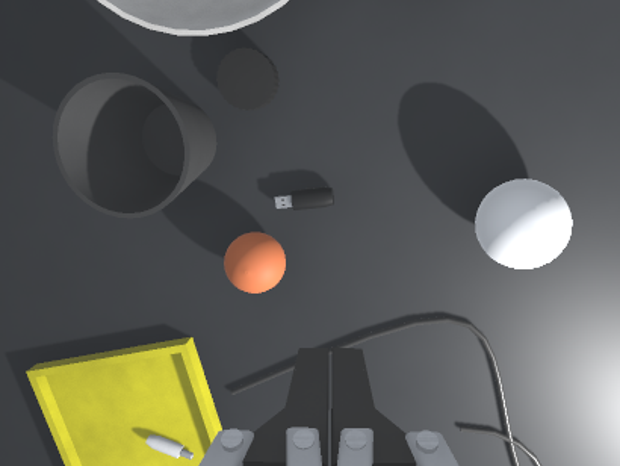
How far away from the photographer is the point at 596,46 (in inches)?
11.42

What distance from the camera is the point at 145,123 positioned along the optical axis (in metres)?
0.34

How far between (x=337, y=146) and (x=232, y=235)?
0.339 feet

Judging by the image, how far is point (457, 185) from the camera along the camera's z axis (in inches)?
12.79

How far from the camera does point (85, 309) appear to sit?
15.61 inches

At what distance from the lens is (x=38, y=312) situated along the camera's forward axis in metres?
0.40

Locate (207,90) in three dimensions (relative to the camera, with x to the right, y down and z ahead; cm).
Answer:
(-7.0, -9.9, 33.6)

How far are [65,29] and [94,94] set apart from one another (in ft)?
0.32

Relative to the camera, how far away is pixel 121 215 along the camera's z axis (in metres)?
0.28

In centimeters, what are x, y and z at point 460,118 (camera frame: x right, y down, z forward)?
(10.0, -7.6, 31.4)

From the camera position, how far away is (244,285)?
325mm

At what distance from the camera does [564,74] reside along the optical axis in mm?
297
